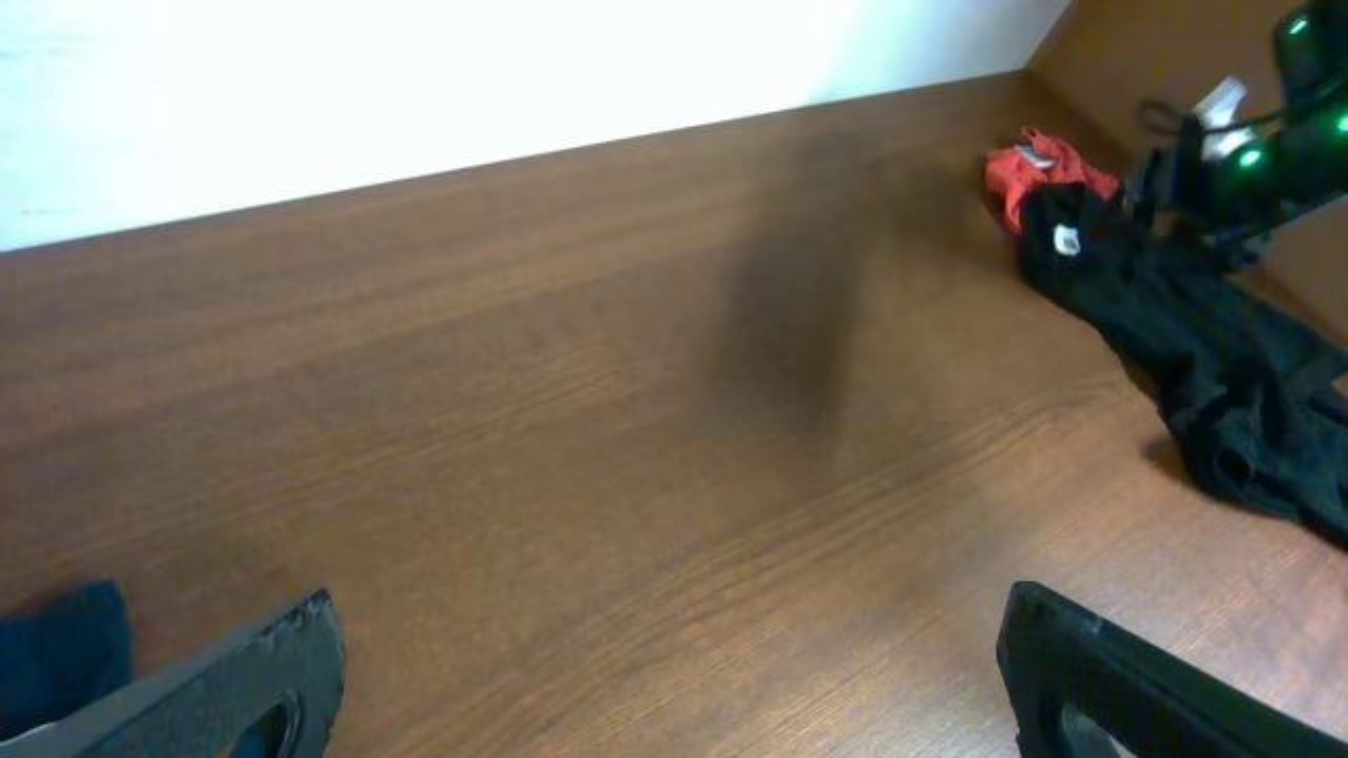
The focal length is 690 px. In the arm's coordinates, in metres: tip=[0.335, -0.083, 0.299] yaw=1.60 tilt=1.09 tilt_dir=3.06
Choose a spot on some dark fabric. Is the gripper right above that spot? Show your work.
Dark fabric: at (68, 643)
Spot straight below the gripper: below the image
Error right in the image ≈ -0.225 m
Error up in the image ≈ 0.053 m
Image right, in the arm's axes = (cos(yaw), sin(yaw)) = (cos(1.60), sin(1.60)) = (-0.029, 1.000)
Image up, in the arm's axes = (-sin(yaw), cos(yaw)) = (-1.000, -0.029)
Move = error right × image right + error up × image up = -0.225 × (-0.029, 1.000) + 0.053 × (-1.000, -0.029) = (-0.046, -0.227) m
New position = tip + move = (0.335, -0.083) + (-0.046, -0.227) = (0.289, -0.310) m
Length of the move = √((-0.046)² + (-0.227)²) = 0.232 m
Lined up (within 0.02 m)? 0.232 ≥ 0.02, so no
